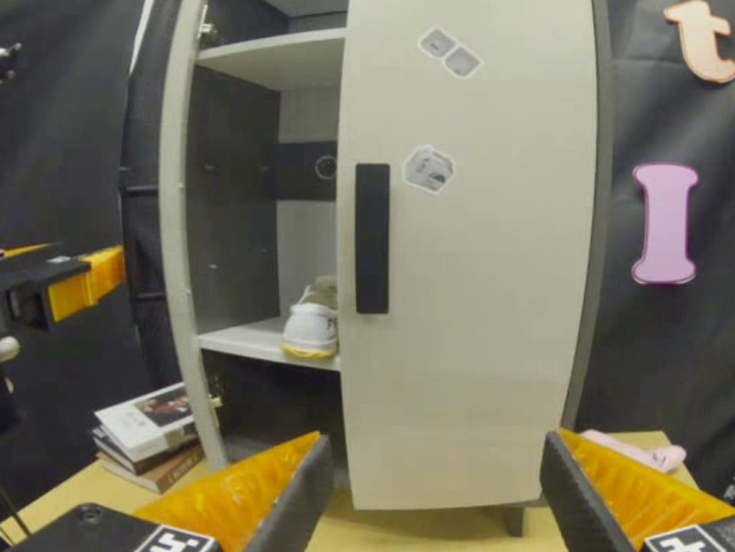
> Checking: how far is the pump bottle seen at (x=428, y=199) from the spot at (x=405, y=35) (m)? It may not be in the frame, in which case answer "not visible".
not visible
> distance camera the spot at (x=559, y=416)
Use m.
0.441 meters
